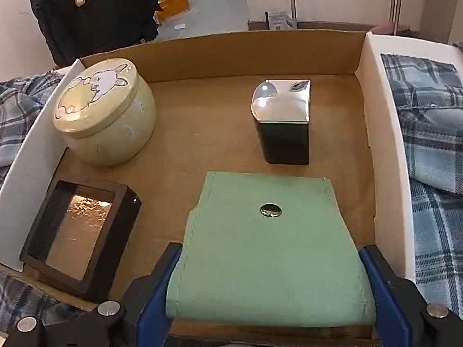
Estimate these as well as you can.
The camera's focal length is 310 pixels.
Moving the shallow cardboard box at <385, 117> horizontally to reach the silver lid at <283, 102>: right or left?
left

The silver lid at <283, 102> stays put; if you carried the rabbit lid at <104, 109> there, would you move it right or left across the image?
right

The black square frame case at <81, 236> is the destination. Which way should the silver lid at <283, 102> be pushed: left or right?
left

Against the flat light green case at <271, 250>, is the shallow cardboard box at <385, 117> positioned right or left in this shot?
right

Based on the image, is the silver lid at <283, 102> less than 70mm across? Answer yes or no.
yes

